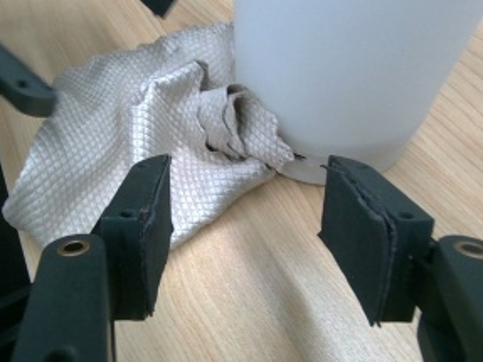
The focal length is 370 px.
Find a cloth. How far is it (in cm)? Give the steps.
Location: (147, 135)
Opposite edges: (4, 216), (250, 96)
Size in pixels = sqrt((250 - 4)^2 + (216 - 96)^2) = 274 px
Physical size: about 11.2 cm
Depth = focal length * physical size / size in pixels = 370 * 11.2 / 274 = 15.1 cm
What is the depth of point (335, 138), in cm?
13.6
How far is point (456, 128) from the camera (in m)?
0.175
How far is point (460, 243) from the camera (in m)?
0.067
